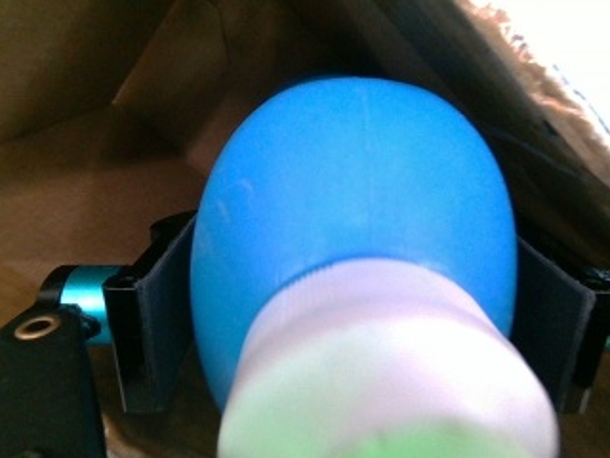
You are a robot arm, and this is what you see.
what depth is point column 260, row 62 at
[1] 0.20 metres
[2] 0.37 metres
[1]
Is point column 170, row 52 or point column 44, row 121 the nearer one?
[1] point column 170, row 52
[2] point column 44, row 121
[2]
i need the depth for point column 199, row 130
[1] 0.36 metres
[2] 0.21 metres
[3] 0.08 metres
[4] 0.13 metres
[2]
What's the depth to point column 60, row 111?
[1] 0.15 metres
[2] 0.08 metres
[1]
